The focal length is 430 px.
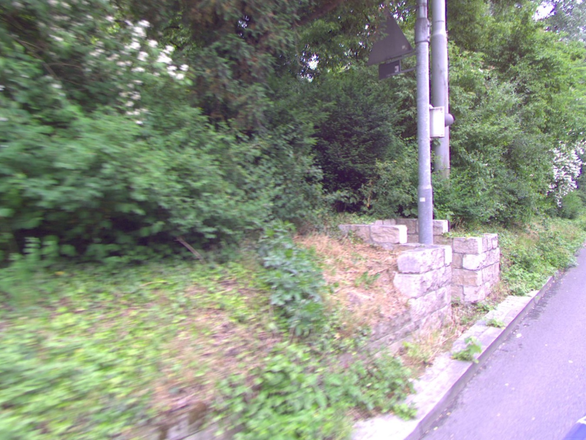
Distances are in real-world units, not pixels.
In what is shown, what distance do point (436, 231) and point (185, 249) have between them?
15.4ft

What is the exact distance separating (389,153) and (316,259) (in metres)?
4.20

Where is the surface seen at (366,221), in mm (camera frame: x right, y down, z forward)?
(1021, 9, 6219)

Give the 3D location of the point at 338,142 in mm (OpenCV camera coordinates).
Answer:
(753, -1257, 7326)

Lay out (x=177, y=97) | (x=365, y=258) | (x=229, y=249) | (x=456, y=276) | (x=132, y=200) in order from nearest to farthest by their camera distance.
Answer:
(x=132, y=200) < (x=229, y=249) < (x=177, y=97) < (x=365, y=258) < (x=456, y=276)

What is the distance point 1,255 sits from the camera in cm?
268

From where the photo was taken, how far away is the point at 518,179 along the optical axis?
12475 mm

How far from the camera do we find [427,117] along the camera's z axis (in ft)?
20.5

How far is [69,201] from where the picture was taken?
247 centimetres

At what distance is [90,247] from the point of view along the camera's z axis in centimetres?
283

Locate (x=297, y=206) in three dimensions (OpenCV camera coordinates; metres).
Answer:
(0.04, -0.16, 5.32)

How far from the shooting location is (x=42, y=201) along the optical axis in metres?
2.39

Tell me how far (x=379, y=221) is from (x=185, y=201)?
3317 mm

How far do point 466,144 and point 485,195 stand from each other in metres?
1.07

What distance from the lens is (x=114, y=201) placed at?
10.3 feet

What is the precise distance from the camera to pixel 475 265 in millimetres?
6785

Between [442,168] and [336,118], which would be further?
[442,168]

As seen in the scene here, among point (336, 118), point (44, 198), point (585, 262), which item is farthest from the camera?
point (585, 262)

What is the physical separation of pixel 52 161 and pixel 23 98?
108 centimetres

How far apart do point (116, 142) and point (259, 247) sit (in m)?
1.56

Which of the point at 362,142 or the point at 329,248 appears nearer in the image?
the point at 329,248

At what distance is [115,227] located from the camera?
3119mm

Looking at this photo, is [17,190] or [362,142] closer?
[17,190]
